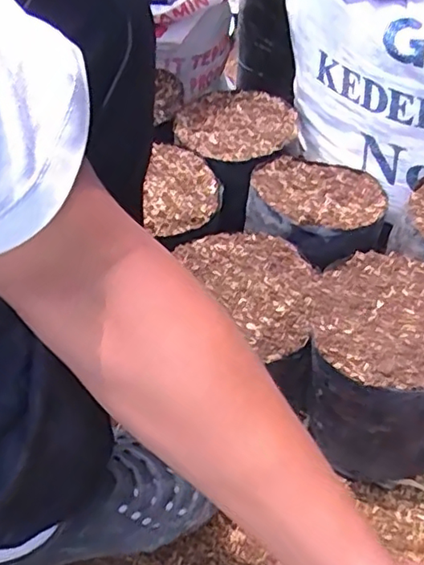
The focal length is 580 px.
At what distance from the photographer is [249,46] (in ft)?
3.252

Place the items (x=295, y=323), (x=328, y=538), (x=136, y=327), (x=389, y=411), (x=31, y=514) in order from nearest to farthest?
(x=136, y=327) → (x=328, y=538) → (x=31, y=514) → (x=389, y=411) → (x=295, y=323)

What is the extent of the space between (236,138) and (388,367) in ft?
1.186

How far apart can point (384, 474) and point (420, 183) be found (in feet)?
1.047

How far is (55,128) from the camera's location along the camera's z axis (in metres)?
0.257

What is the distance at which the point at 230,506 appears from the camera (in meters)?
0.330

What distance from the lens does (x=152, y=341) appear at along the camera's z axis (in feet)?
0.955

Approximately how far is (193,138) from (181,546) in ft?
1.470

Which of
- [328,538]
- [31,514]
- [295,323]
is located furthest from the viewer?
[295,323]

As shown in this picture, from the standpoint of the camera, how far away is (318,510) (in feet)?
1.045

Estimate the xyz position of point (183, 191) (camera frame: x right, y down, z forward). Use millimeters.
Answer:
(-31, -104, 653)

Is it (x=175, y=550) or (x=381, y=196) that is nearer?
(x=175, y=550)

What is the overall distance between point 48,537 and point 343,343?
276mm

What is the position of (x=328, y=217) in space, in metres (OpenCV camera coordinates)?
(0.125, -0.070, 0.612)

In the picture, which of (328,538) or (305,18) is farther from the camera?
(305,18)

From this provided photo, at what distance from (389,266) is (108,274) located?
0.360 m

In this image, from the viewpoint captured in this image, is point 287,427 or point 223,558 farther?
point 223,558

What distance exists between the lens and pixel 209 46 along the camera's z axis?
0.846 m

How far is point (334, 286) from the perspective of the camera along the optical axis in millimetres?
554

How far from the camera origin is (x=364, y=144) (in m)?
0.679

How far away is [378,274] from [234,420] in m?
0.309

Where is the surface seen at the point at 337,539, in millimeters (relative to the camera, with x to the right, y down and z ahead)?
(69, 138, 322)

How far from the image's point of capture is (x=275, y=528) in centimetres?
32.4
